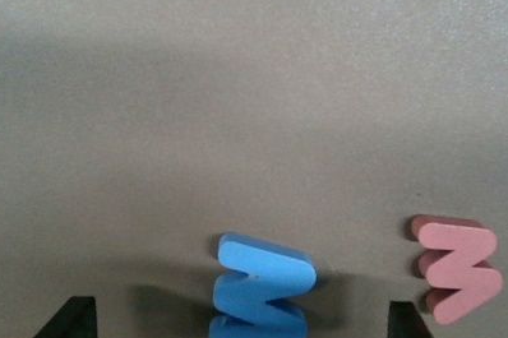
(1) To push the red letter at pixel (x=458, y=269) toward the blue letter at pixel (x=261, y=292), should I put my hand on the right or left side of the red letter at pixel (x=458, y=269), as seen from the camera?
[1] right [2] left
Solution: [1] right
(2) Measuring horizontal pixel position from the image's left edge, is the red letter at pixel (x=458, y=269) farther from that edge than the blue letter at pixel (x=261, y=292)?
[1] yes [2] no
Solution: [1] yes
